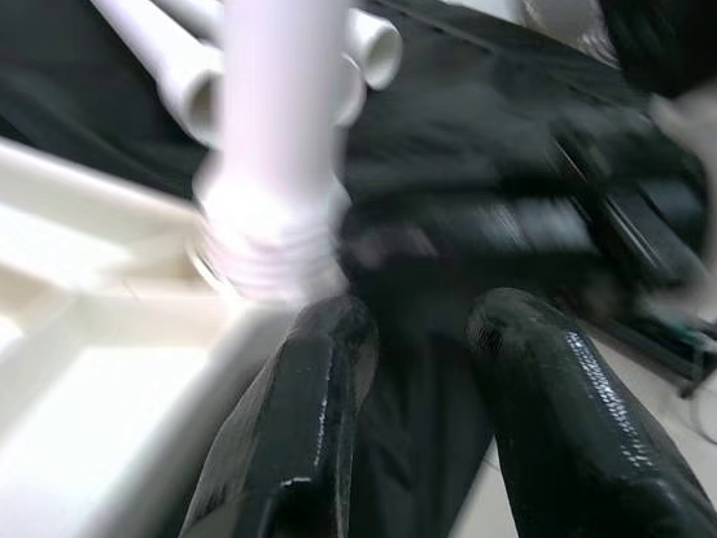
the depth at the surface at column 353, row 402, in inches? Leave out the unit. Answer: 2.8
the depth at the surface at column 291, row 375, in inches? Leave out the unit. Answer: 2.7
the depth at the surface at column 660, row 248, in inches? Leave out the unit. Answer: 4.8
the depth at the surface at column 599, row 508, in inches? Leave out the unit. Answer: 2.2
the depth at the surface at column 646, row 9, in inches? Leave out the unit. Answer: 4.6
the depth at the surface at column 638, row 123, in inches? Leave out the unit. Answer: 5.4
